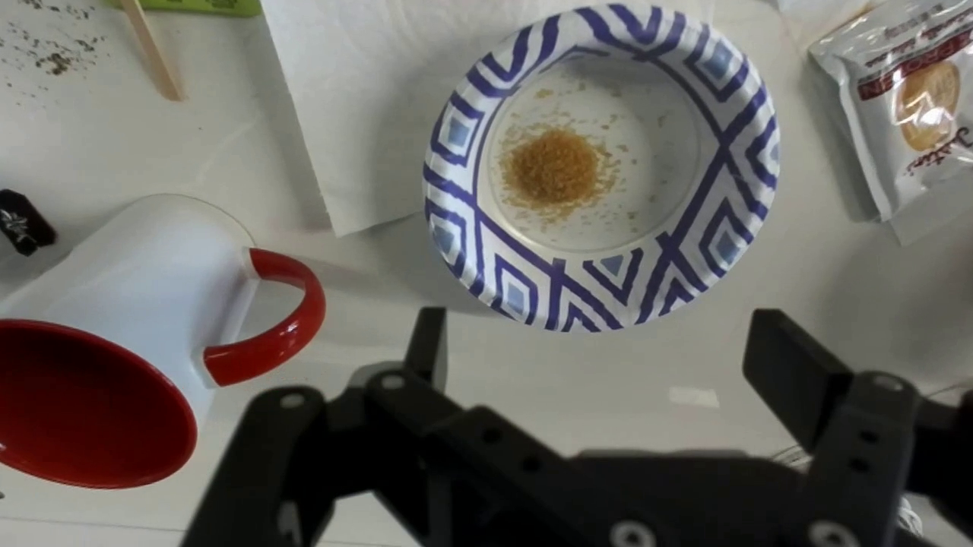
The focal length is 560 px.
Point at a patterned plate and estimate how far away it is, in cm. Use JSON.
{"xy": [623, 73], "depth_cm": 24.3}
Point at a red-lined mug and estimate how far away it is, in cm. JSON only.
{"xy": [123, 350], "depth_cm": 18.7}
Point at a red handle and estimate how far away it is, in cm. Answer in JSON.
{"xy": [238, 362], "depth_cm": 21.3}
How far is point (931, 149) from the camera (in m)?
0.259
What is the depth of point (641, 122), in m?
0.255
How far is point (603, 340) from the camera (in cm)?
33.8
